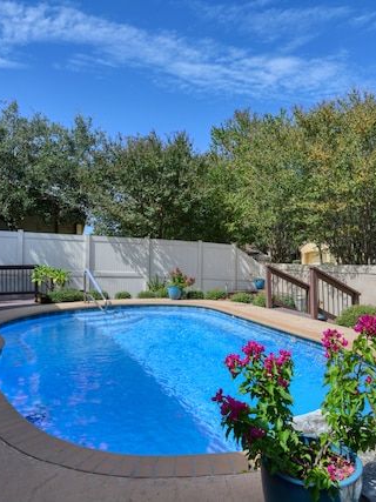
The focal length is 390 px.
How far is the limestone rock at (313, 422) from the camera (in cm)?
378.3
